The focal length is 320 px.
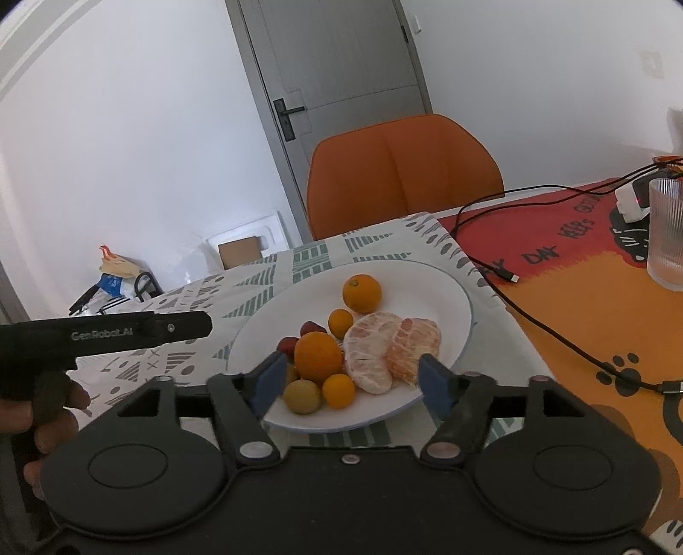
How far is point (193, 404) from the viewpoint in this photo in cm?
7.9

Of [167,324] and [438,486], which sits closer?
[438,486]

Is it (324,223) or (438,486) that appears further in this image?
(324,223)

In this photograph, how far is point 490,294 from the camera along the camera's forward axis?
0.868 feet

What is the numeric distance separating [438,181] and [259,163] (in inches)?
44.71

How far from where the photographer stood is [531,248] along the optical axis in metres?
0.348

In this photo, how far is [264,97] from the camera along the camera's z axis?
54.41 inches

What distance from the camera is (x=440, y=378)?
0.334 feet

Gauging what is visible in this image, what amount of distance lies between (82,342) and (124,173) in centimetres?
191.8

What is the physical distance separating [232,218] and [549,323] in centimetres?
169.6

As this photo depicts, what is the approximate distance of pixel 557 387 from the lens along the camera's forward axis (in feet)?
0.247

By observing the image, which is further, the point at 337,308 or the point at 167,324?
the point at 337,308

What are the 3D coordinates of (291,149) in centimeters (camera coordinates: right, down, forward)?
(-30.7, -68.8, 153.0)

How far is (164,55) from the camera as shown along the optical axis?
1.178 metres

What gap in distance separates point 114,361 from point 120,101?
174.4 centimetres

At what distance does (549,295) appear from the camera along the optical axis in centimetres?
26.8

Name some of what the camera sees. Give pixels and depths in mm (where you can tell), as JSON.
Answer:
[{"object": "orange chair", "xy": [401, 171], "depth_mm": 748}, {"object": "ribbed glass", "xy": [666, 233]}, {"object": "white charger", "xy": [632, 200]}, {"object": "yellow-green fruit", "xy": [302, 396], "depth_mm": 212}, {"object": "white plate", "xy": [449, 299], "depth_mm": 255}]

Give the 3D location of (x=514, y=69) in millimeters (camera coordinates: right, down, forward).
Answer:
(495, -649, 713)
